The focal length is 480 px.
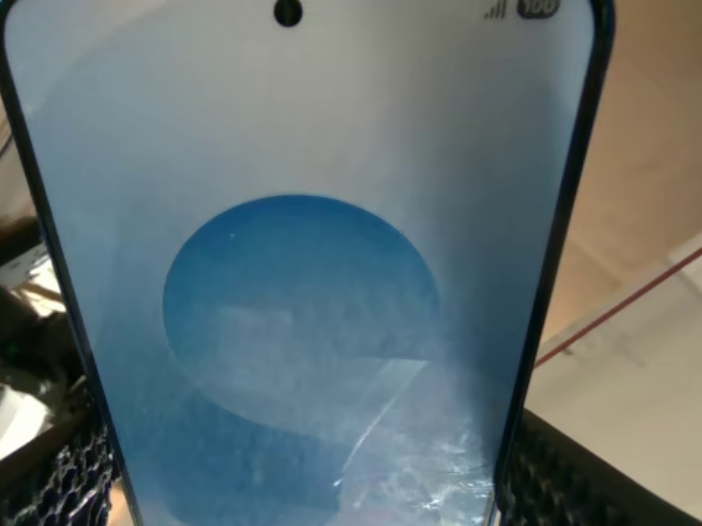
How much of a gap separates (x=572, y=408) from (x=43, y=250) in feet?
10.971

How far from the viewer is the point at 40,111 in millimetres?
61

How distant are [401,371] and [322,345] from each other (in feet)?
0.047

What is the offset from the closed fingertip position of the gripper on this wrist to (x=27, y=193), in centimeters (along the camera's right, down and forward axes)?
(-33.2, -10.7, 37.5)

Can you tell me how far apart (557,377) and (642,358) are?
58.3 cm

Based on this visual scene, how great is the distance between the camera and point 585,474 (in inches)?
2.74

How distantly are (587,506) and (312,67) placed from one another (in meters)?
0.070

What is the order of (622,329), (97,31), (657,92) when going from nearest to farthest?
(97,31), (657,92), (622,329)

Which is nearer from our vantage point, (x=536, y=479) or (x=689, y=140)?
(x=536, y=479)

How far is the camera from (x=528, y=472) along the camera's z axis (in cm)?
8.4

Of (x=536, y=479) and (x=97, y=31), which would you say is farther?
(x=536, y=479)

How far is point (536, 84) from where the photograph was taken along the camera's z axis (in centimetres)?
6.2

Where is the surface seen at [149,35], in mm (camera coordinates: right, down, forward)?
(-26, -29, 58)

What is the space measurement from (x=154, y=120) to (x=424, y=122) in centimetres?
3.7

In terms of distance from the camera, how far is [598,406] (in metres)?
3.039

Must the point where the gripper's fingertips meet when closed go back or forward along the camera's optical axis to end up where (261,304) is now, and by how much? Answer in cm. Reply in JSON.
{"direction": "back", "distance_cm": 1.9}

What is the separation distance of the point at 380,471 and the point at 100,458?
0.172 ft

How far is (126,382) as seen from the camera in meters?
0.080

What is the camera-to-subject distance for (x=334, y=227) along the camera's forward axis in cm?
7.0

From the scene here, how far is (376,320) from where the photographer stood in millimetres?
78

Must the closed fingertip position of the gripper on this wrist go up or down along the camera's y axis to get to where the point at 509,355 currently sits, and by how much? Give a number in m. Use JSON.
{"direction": "up", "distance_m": 0.019}

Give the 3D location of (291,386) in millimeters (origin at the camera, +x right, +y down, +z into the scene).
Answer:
(-10, 22, 82)

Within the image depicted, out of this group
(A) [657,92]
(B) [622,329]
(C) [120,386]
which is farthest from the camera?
(B) [622,329]

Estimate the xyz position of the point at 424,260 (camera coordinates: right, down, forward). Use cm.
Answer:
(1.1, 0.0, 7.3)

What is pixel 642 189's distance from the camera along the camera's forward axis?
814 millimetres

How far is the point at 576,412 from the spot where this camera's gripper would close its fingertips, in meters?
3.500
